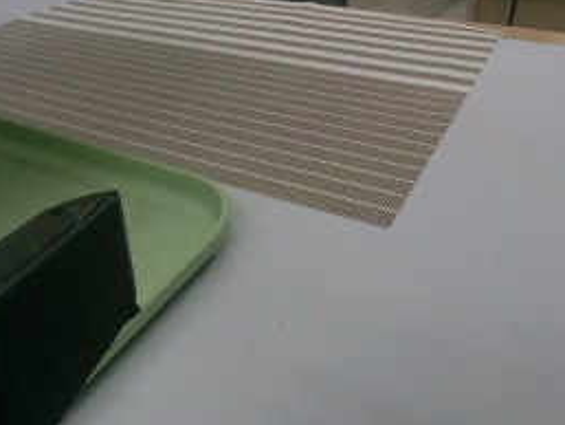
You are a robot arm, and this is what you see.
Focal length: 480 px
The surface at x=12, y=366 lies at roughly 6.3 cm from the camera.
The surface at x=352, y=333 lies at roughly 16.9 cm from the camera.
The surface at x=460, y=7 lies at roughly 270.8 cm from the camera.
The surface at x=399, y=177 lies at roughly 24.1 cm from the camera.
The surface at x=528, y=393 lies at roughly 14.2 cm from the camera.
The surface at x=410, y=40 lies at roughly 39.6 cm from the camera.
